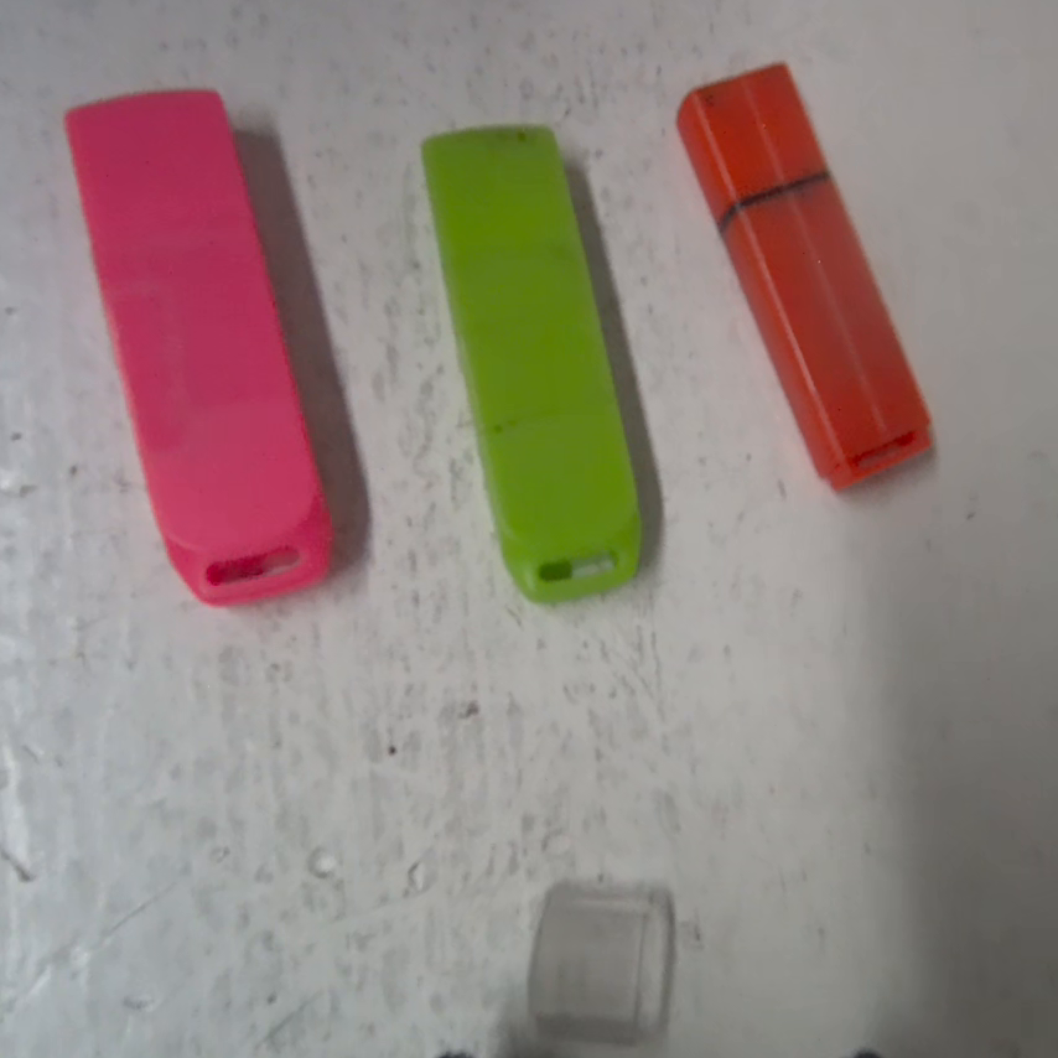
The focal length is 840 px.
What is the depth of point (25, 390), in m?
0.102
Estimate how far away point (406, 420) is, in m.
0.111
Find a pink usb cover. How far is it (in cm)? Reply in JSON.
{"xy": [213, 402], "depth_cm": 9.8}
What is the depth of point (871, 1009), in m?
0.118
